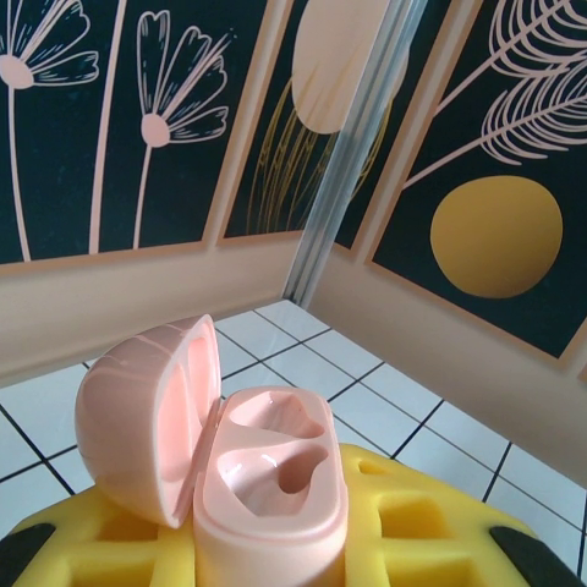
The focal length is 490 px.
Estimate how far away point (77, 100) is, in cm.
41.3
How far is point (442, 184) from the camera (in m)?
0.723
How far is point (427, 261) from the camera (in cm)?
75.5
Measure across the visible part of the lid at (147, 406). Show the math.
True size ~ 3.1 cm
Opposite edges: (116, 502), (176, 322)
Size in the image = sqrt((176 - 116)**2 + (502 - 322)**2) = 190 px
